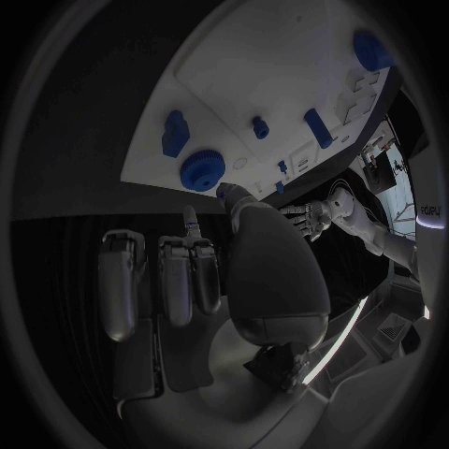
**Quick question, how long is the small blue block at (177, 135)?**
3.1 cm

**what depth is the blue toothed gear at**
14.4 cm

